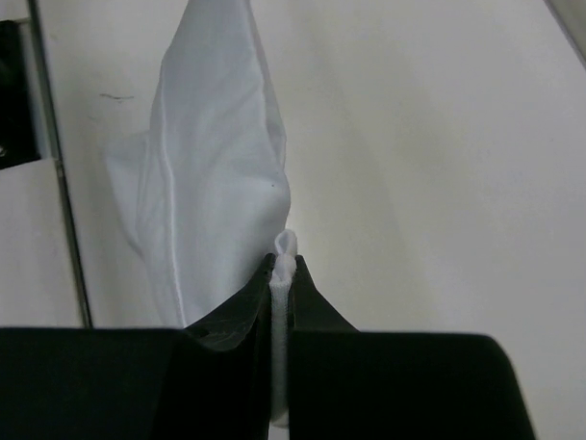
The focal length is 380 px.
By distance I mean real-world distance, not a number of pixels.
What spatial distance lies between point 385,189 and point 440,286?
0.128m

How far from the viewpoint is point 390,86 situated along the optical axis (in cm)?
49.3

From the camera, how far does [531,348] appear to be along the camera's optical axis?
41.1 centimetres

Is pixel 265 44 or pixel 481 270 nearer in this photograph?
pixel 481 270

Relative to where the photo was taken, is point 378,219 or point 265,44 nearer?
point 378,219

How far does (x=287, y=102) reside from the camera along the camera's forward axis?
47.7 centimetres

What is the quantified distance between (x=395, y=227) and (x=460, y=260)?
0.272 ft

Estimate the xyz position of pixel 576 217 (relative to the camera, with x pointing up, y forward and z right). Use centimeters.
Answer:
(0.4, 45.7, 35.2)

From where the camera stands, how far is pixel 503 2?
54.8 cm

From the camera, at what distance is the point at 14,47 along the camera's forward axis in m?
0.463

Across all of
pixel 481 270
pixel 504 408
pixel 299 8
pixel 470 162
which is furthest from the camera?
pixel 299 8

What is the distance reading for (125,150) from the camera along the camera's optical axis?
0.441 meters

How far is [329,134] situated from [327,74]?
8.8cm

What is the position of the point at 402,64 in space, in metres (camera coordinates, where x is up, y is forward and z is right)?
(0.210, 0.504, 0.149)

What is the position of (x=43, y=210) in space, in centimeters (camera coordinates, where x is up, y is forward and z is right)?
(1.1, 41.7, -27.5)

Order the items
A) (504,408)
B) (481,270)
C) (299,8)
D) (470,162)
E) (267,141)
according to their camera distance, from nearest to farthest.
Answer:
(504,408) → (267,141) → (481,270) → (470,162) → (299,8)

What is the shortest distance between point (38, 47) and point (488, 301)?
62.7 cm

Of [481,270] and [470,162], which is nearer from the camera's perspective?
[481,270]

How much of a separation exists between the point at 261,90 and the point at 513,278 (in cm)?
39.1

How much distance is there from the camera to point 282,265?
12.9 centimetres

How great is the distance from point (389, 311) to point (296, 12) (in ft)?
1.363

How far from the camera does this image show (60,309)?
390mm

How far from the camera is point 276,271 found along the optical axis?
12.3 centimetres
